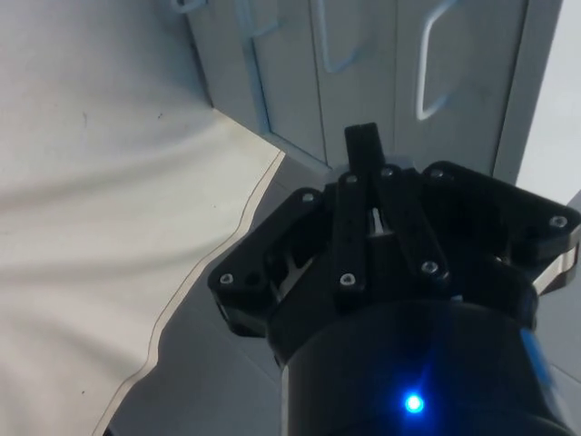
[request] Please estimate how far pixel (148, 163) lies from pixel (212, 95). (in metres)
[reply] 0.095 m
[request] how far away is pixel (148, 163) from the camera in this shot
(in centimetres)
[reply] 56.7 cm
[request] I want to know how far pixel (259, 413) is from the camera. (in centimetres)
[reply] 130.2 cm
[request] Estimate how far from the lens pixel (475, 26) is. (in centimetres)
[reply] 28.6 cm
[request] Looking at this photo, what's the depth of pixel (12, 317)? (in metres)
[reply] 0.545 m
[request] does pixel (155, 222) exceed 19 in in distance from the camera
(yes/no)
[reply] yes
